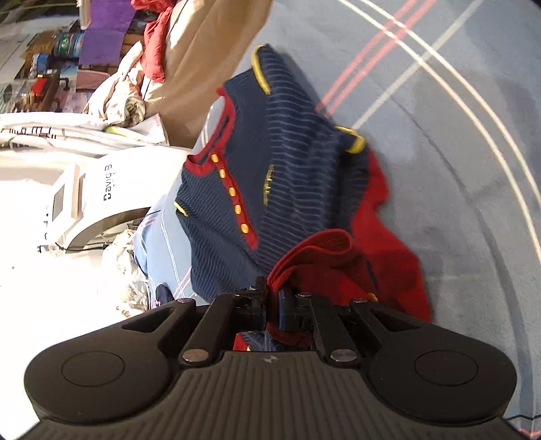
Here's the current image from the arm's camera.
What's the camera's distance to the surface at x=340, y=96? It's 7.4 inches away.
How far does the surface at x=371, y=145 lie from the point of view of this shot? About 6.8 inches.
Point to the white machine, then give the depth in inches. x=101, y=200, 33.0 inches
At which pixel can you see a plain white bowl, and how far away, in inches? I can't tell, because I don't see any plain white bowl.
